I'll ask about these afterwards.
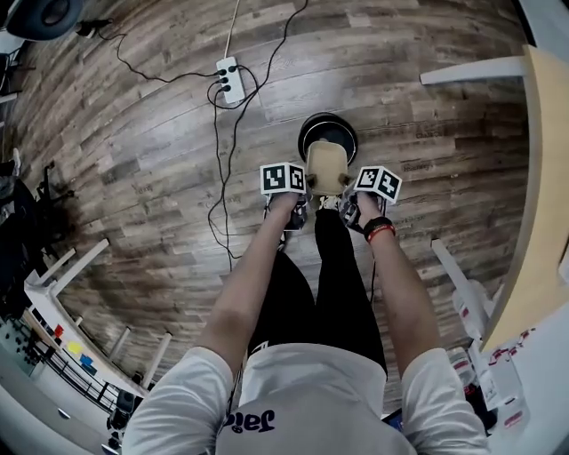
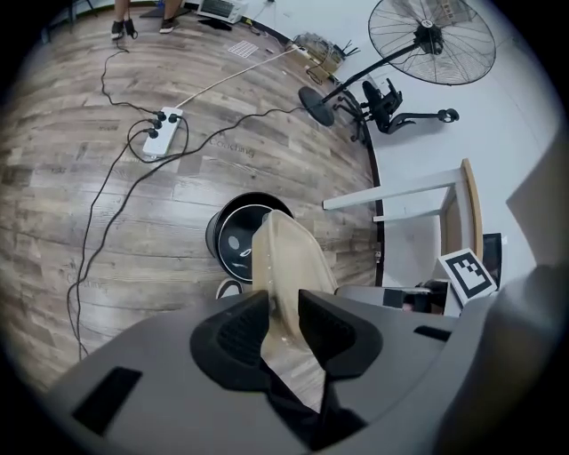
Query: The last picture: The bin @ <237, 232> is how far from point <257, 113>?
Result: approximately 0.690 meters
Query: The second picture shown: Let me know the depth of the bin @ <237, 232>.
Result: approximately 0.541 meters
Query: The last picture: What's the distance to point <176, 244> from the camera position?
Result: approximately 0.423 meters
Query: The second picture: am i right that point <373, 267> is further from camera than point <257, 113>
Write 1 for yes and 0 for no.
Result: 1
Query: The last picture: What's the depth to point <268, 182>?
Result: approximately 0.665 meters
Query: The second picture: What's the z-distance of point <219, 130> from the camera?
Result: approximately 0.524 meters
